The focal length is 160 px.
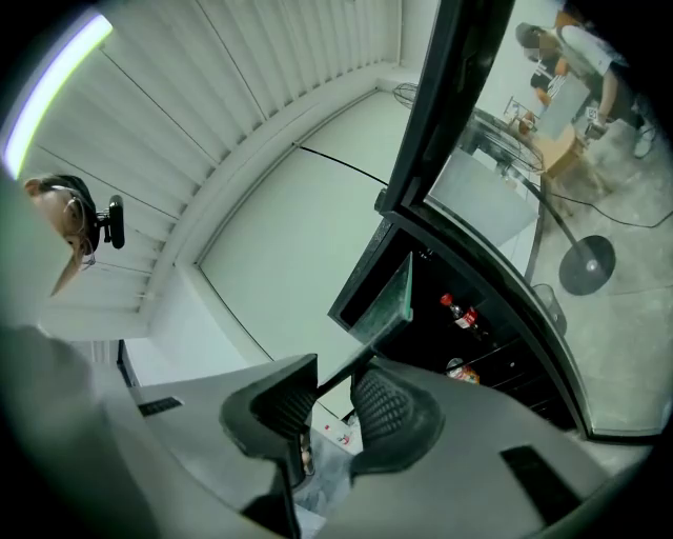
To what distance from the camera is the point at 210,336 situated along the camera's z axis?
1050 millimetres

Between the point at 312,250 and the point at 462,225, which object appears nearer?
the point at 462,225

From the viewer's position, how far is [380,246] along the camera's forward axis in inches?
11.38

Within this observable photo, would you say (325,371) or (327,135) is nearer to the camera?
(325,371)

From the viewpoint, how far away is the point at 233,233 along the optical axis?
4.733 ft

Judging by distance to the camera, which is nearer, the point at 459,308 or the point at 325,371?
the point at 459,308

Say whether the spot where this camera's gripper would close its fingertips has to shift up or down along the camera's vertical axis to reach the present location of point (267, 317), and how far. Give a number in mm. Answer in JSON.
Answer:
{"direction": "down", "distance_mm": 305}

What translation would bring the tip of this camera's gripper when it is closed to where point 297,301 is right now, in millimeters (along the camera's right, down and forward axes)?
(-297, 164, 1086)

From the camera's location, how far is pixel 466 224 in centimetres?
15.6

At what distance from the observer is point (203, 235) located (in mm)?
1392

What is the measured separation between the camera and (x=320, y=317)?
114.0 centimetres

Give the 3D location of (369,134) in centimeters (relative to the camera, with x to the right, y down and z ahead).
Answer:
(37.0, -156.0, 142.5)

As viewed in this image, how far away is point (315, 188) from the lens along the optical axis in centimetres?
136.9

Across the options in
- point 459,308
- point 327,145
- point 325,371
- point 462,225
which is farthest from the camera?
point 327,145

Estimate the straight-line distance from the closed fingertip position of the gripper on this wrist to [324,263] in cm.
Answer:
111.7

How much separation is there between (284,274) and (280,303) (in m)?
0.239

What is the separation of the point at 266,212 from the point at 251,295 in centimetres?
80.0

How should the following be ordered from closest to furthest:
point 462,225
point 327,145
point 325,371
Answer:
point 462,225, point 325,371, point 327,145

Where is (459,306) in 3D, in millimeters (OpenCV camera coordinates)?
(303, 83, 332)

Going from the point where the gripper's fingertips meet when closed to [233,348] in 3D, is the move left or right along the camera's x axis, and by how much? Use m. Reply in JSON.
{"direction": "left", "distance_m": 0.756}

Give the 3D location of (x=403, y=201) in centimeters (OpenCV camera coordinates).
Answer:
(8.0, -8.7, 17.3)

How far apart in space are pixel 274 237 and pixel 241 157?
3.388ft

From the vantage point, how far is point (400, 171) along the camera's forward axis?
0.464 ft

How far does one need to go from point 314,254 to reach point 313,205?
1.501ft

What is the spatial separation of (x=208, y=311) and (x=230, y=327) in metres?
0.238

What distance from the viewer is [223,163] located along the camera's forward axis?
1.291 m

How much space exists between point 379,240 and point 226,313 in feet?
4.896
